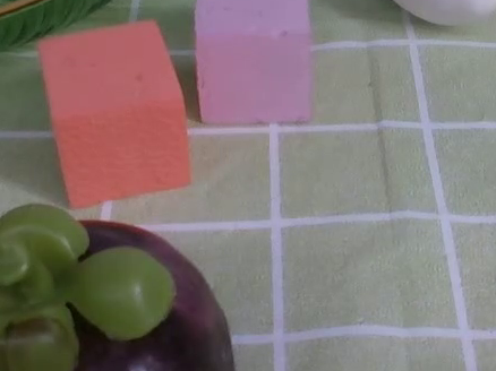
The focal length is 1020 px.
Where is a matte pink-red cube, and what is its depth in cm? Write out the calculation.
Pixel: (255, 29)
Endpoints: (196, 46), (312, 43)
Apparent span = √((312 − 196)² + (46 − 43)²) = 116 px
Actual span ≈ 3.3 cm
Depth = focal length × actual span / apparent span = 1020 × 3.3 / 116 = 29.0 cm
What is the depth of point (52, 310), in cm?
19.2
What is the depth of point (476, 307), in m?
0.267
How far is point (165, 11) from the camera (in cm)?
35.9
